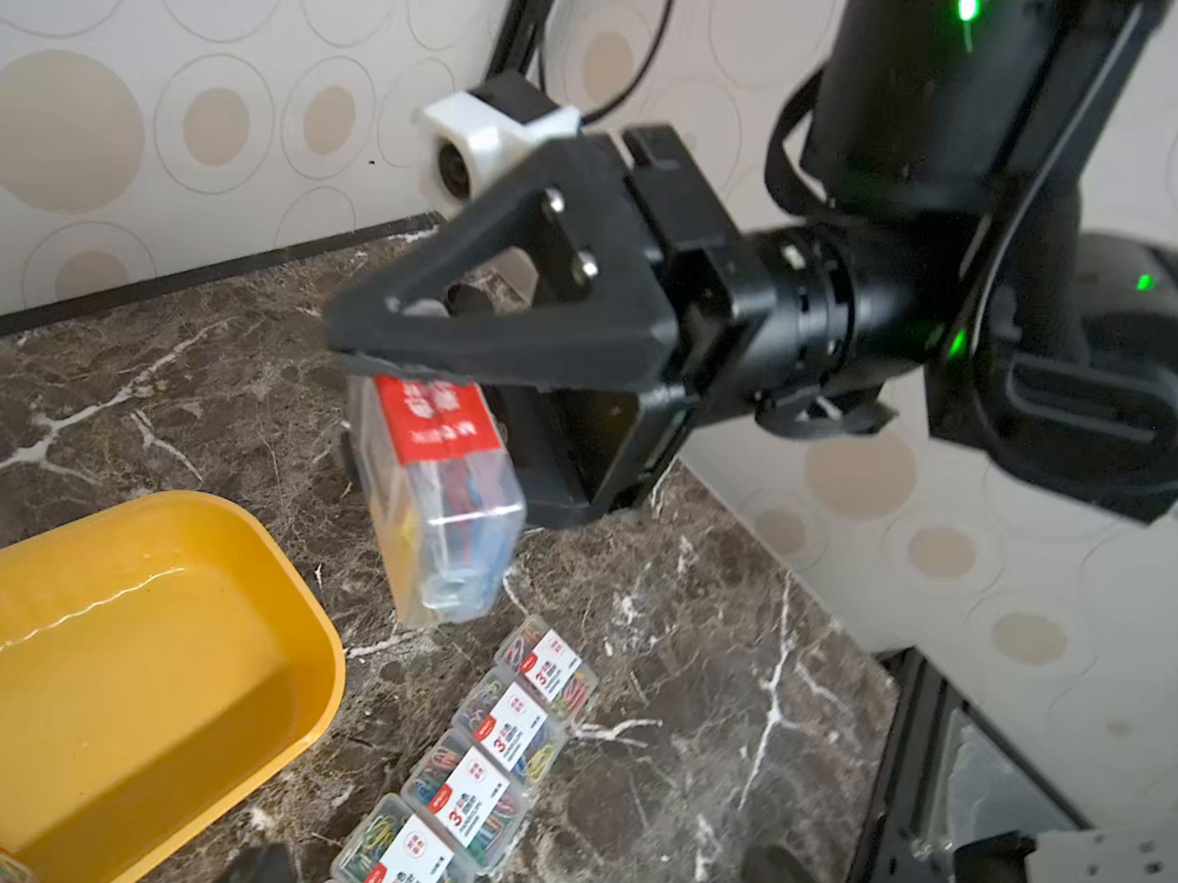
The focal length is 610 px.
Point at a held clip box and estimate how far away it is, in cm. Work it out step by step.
Location: (441, 510)
Edge pixels: (411, 381), (477, 617)
Apparent size = √((477 − 411)² + (617 − 381)²) = 245 px
True size ≈ 5.7 cm
Depth = focal length × true size / apparent size = 610 × 5.7 / 245 = 14.2 cm
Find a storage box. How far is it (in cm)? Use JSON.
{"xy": [71, 663], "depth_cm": 34.5}
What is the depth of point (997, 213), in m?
0.175
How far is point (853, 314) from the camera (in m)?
0.188
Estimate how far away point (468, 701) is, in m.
0.418
